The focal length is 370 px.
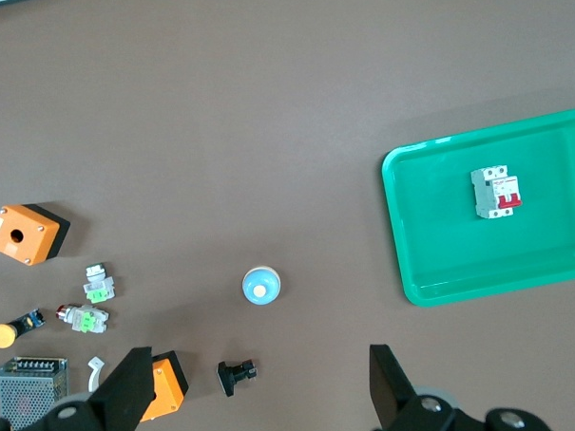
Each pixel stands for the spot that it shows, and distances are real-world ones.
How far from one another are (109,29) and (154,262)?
1.286 feet

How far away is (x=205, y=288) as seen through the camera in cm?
63.6

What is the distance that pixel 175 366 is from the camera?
630 millimetres

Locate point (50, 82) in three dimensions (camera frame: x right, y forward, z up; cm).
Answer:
(-39.6, 60.9, 22.3)

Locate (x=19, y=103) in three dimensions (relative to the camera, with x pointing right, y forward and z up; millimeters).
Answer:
(-453, 614, 190)

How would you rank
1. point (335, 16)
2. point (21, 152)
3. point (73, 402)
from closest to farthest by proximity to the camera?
point (73, 402) → point (335, 16) → point (21, 152)

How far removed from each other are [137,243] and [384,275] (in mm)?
427

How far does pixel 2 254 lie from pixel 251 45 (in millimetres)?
567

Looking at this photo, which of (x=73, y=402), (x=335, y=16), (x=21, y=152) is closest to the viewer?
(x=73, y=402)

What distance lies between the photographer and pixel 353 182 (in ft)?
1.996

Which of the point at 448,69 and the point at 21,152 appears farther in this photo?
the point at 21,152

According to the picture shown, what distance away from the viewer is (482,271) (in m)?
0.614

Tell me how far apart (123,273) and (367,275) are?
0.423m

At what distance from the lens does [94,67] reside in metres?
0.604

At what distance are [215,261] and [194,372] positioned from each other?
209mm

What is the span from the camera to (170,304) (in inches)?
25.25

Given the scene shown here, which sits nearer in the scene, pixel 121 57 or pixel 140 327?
pixel 121 57

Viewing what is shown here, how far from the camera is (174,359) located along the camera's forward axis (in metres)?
0.638

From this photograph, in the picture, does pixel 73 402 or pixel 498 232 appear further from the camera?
pixel 498 232

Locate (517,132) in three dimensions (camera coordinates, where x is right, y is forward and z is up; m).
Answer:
(0.363, 0.578, 0.131)

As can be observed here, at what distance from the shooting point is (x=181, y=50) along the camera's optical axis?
59.6 centimetres

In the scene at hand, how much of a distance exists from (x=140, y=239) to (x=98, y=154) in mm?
161

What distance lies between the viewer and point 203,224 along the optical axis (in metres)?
0.625
